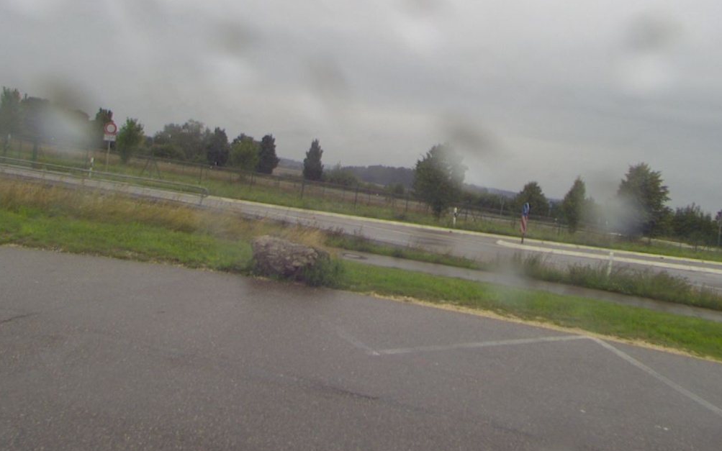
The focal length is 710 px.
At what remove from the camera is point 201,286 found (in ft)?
25.8

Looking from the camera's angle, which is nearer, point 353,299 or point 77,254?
point 353,299

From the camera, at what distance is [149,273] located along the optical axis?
8134mm

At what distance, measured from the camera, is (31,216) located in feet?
35.6

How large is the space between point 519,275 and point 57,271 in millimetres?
16025

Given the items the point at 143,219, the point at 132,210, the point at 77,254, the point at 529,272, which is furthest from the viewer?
the point at 529,272

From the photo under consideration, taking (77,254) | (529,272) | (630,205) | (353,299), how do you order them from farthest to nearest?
(630,205), (529,272), (77,254), (353,299)

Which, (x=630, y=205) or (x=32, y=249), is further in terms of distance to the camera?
(x=630, y=205)

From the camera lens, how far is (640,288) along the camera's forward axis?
21013 millimetres

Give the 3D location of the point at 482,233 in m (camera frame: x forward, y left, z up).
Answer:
(39.37, -6.68, -0.40)

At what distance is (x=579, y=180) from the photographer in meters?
64.1

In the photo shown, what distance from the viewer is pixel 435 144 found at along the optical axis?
4308 centimetres

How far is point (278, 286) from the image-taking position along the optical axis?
8.54m

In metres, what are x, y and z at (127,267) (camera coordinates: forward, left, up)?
(8.34, 2.75, -0.47)

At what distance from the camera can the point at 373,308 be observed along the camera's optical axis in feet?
25.8

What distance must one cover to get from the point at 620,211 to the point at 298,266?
46959mm

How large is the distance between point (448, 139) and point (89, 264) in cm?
3679

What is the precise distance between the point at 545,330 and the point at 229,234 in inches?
238

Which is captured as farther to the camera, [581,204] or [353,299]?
[581,204]

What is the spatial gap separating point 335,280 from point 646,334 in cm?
372

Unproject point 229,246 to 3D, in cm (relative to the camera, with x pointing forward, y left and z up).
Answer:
(1088, 201, -30)

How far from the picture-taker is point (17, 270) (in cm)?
737

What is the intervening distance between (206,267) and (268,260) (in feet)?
2.81
